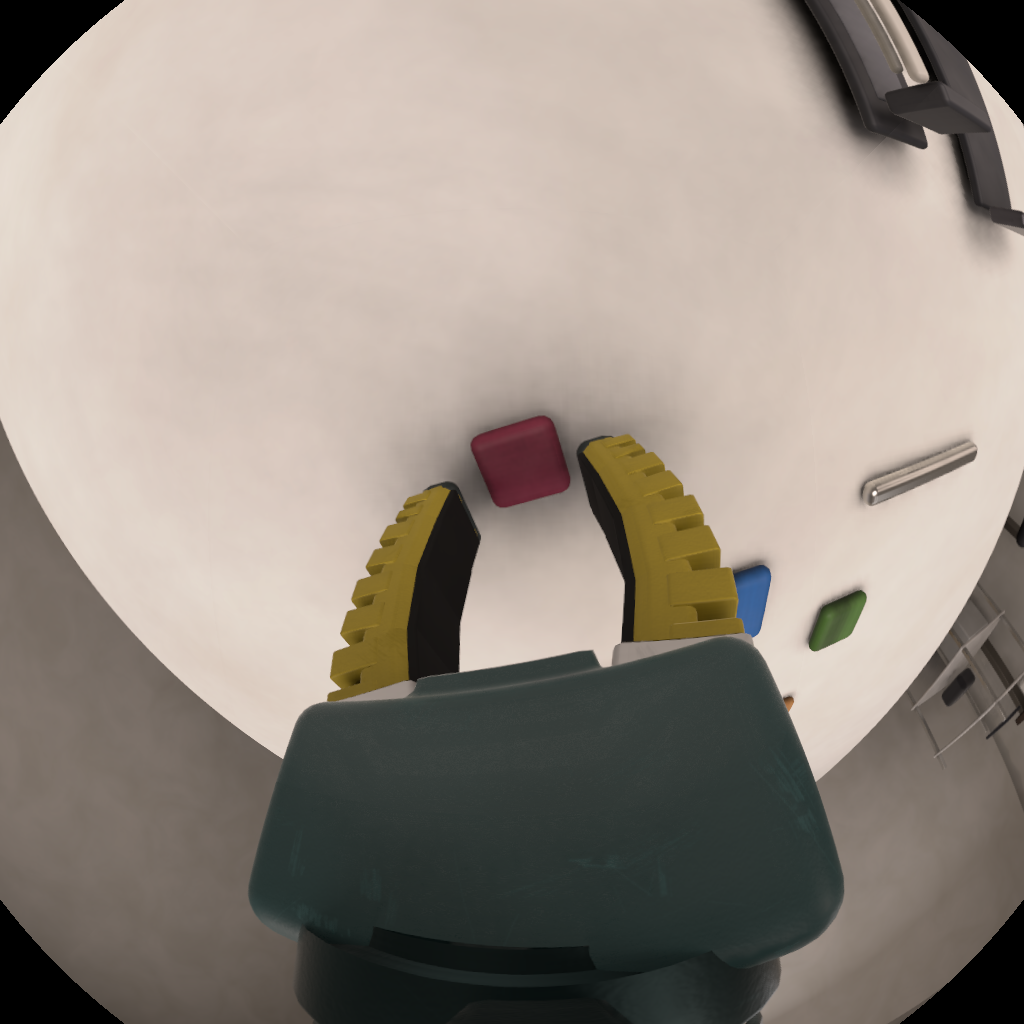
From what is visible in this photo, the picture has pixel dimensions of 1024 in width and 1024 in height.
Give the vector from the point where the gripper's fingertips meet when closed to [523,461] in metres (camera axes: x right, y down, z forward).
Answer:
(-0.001, -0.015, 0.007)

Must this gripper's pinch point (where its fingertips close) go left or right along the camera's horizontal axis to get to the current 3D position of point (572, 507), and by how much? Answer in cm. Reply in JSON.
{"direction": "right", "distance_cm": 2.2}

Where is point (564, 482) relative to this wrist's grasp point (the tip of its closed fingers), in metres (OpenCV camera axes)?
(0.016, -0.008, 0.013)

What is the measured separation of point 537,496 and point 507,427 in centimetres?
3.1

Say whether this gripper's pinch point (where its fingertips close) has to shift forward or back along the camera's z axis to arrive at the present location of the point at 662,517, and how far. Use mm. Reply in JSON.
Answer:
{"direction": "back", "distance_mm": 56}

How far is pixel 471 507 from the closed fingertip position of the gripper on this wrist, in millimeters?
39

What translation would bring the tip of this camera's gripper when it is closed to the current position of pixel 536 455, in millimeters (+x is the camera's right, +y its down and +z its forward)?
(4, -17, 6)

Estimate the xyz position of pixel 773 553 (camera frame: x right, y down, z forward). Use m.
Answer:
(0.149, 0.024, 0.185)

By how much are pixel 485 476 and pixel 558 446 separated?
31mm

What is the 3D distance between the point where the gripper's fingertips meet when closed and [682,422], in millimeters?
74

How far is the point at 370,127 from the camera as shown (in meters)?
0.083

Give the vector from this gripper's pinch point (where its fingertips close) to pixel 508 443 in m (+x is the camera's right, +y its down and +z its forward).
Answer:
(-0.006, -0.021, 0.003)

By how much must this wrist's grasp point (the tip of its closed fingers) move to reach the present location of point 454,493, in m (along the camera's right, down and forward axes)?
(-0.025, -0.002, -0.005)

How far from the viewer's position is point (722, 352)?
0.129 metres

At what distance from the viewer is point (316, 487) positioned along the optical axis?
0.545 ft

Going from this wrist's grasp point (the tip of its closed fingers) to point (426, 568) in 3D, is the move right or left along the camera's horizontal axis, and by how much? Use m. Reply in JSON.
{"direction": "left", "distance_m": 0.029}

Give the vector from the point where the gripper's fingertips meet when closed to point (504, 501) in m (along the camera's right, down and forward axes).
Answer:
(-0.008, 0.000, 0.017)

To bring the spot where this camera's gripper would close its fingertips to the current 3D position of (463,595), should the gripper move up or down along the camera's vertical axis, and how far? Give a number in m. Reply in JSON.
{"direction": "down", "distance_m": 0.032}

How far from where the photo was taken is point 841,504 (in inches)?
6.54
